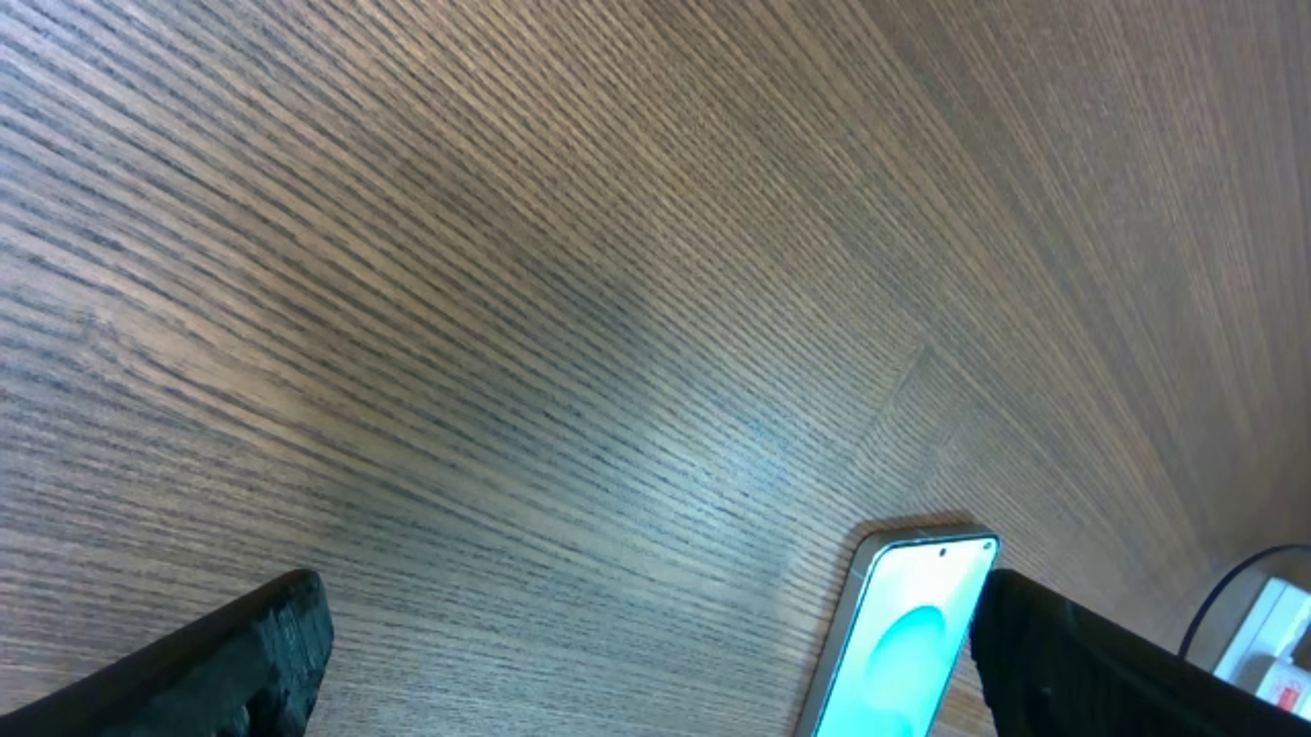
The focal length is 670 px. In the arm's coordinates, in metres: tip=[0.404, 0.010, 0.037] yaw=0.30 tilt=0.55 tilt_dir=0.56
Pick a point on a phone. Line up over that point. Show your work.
Phone: pixel (916, 576)
Where the gripper would land: (523, 461)
Error right in the picture: about 0.127 m
Error up in the picture: about -0.069 m
Picture right, in the arm's axes = (cos(yaw), sin(yaw)) = (cos(0.30), sin(0.30)) = (0.955, 0.296)
Picture up, in the arm's axes = (-sin(yaw), cos(yaw)) = (-0.296, 0.955)
Move = error right * picture right + error up * picture up = 0.127 * (0.955, 0.296) + (-0.069) * (-0.296, 0.955) = (0.142, -0.028) m
New position = tip + move = (0.404, 0.010) + (0.142, -0.028) = (0.546, -0.018) m
Distance to move = sqrt(0.142^2 + (-0.028)^2) = 0.145 m
Already lined up (within 0.02 m)? 0.145 >= 0.02, so no
